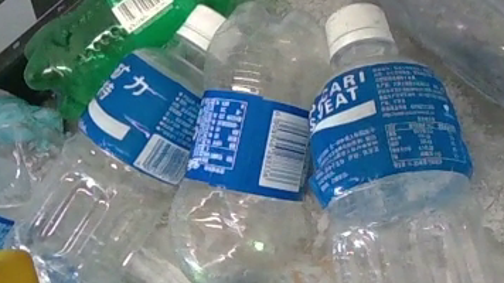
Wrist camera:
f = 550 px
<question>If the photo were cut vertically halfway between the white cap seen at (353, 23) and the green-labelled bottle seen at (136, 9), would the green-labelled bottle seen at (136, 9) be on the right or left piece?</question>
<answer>left</answer>
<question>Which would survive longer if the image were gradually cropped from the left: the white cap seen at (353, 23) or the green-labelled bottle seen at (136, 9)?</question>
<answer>the white cap</answer>
